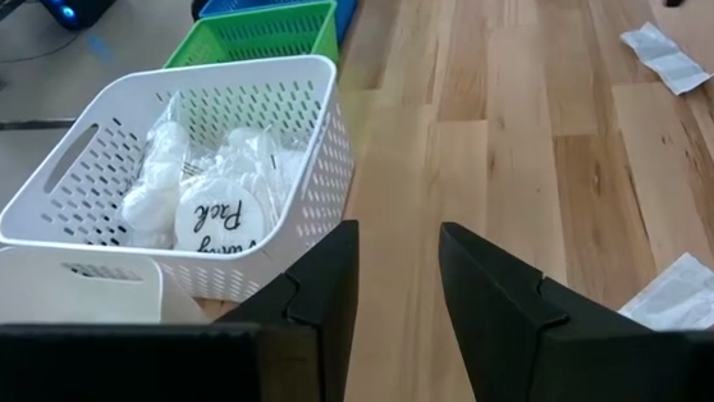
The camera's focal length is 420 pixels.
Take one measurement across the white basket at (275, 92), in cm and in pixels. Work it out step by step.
Physical size: about 21.6 cm
Edges: (7, 204), (352, 169)
Apparent size = sqrt((352 - 7)^2 + (204 - 169)^2) = 347 px
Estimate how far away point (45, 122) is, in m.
2.274
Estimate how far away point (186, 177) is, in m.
0.264
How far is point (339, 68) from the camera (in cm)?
40.3
